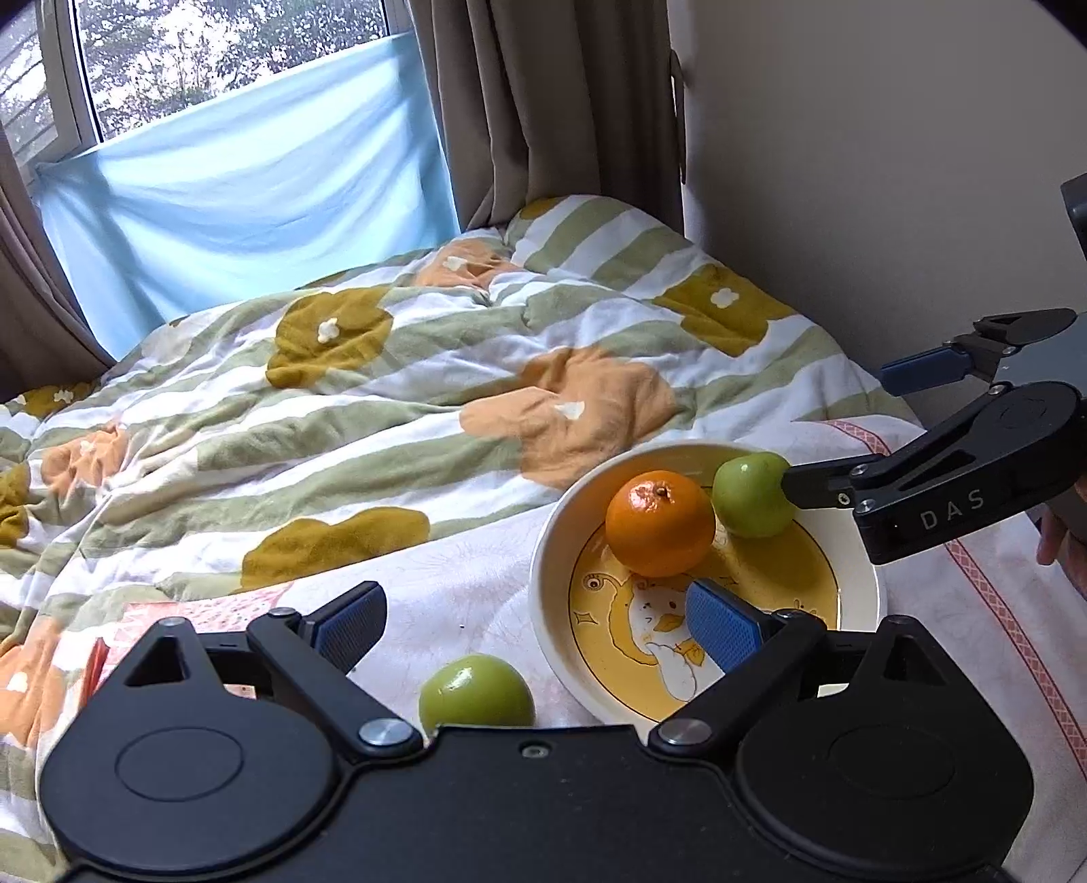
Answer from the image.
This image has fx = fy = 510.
Tell me: right or left, which way does the green apple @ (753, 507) have to move to be centred across the width of the photo? Answer: left
Is the orange @ (658, 522) under 0.1 meters across? Answer: yes
To move the cream plate @ (613, 636) onto the spot where the orange @ (658, 522) is, which way and how far in camera left/right, up/down and forward/back? Report lengths in metres. Positive means right and up and forward. Answer: [0.023, 0.063, -0.004]
